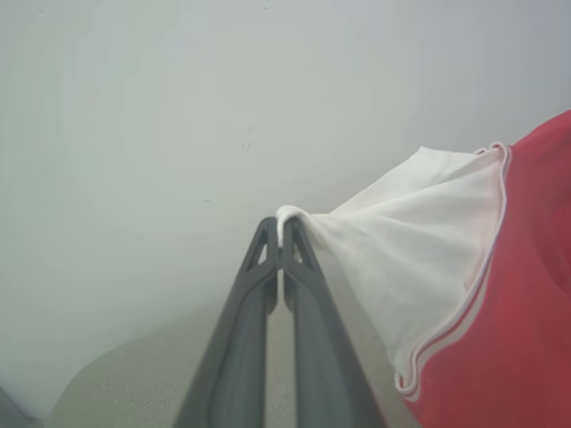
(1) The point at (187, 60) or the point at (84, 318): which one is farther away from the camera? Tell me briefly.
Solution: the point at (84, 318)
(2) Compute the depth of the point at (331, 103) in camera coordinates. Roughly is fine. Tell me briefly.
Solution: Estimated at 58 cm.
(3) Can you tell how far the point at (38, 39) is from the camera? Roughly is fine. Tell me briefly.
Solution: 46 cm.
